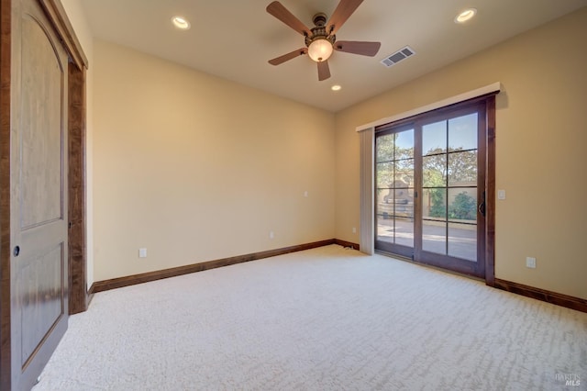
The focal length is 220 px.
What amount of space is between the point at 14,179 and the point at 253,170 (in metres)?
2.95

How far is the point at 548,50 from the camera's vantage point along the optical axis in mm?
2473

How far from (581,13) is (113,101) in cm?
526

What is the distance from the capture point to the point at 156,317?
2160 mm

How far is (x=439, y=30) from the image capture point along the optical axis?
2545 millimetres

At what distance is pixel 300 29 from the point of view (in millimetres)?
2170

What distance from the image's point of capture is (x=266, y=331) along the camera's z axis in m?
1.94

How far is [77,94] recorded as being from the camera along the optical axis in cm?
225

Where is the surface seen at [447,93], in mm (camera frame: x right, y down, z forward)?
(2272, -1512, 3309)

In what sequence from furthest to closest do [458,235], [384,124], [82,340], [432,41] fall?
[384,124] > [458,235] > [432,41] > [82,340]

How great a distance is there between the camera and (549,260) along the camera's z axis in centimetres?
249

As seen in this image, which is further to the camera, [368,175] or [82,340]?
[368,175]

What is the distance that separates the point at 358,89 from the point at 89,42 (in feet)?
12.4

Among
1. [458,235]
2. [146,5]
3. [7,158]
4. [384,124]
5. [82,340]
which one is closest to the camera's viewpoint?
[7,158]

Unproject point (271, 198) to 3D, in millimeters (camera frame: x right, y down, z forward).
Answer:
(-411, 61, 4262)

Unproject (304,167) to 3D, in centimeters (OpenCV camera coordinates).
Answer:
(24, -59, 475)

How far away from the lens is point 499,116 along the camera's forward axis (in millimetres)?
2830

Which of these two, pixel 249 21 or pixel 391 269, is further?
pixel 391 269

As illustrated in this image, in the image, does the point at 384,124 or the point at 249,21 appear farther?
the point at 384,124

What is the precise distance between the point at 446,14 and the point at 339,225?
3.82 metres

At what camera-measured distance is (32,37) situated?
1.42 meters

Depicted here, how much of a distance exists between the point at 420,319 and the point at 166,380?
7.00 ft

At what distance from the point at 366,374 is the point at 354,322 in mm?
606
